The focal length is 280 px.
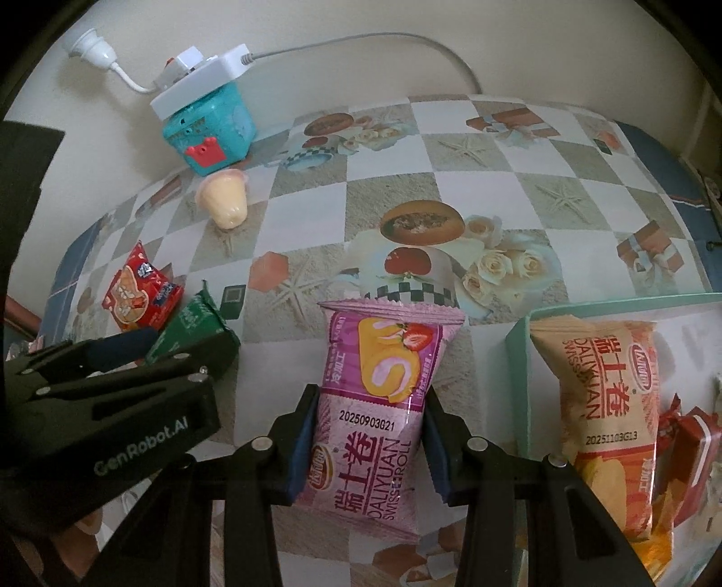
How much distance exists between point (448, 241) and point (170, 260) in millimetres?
234

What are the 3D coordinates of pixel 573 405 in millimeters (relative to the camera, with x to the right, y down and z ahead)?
(74, 31, 74)

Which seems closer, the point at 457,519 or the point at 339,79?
the point at 457,519

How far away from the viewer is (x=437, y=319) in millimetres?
106

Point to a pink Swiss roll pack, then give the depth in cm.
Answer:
[377, 406], 9.2 cm

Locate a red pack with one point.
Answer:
[690, 451]

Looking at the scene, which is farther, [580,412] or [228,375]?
[228,375]

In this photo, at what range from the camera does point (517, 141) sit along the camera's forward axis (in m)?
0.19

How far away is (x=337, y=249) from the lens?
0.558ft

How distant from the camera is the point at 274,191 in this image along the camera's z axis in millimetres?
208

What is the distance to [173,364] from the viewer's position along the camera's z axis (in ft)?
0.28

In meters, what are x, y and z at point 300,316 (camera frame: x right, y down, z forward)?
(-0.038, -0.001, 0.157)

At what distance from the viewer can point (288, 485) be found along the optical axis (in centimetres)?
6.3

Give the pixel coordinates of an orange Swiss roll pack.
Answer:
(605, 415)

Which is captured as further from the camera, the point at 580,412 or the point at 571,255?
the point at 571,255

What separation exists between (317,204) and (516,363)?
0.548 feet

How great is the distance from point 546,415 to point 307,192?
0.714ft

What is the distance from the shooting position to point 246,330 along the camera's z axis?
0.525 ft

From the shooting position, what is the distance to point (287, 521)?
0.11m

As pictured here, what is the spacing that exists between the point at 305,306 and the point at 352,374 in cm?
7.3
